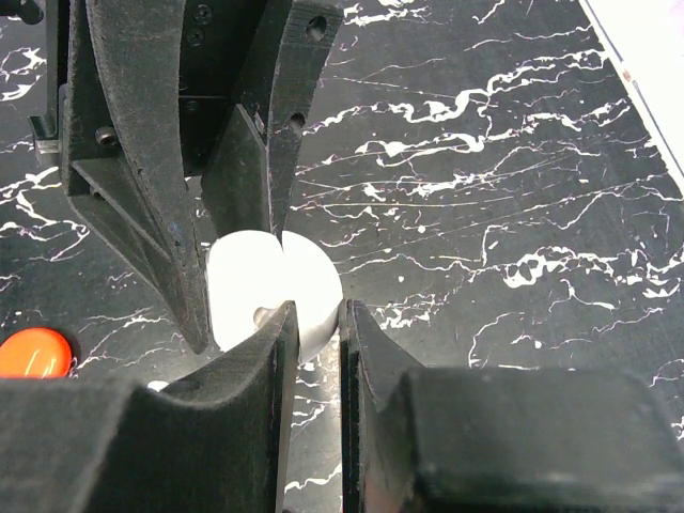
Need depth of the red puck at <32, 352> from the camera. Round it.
About 30 cm.

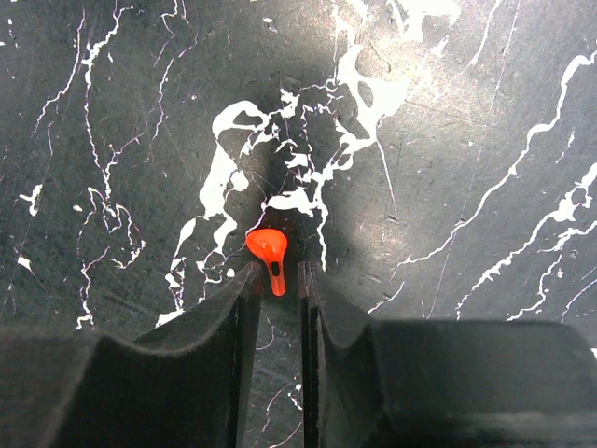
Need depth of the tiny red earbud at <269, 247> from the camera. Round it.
About 15 cm.

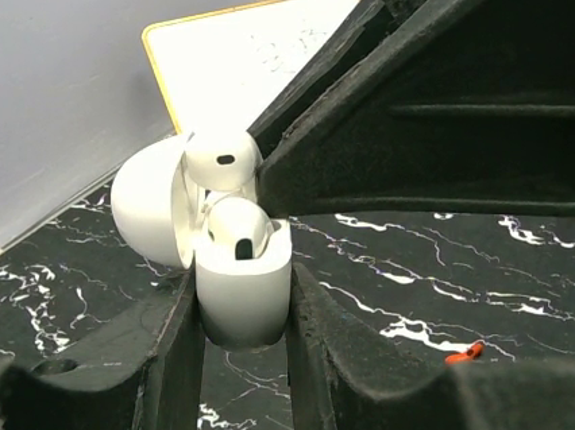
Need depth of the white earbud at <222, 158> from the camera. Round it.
About 11 cm.

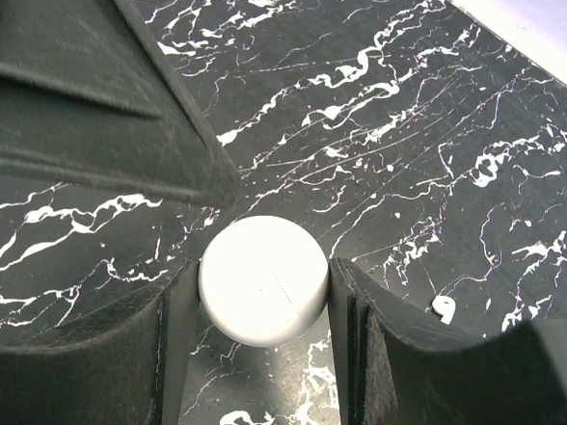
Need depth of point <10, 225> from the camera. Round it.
About 29 cm.

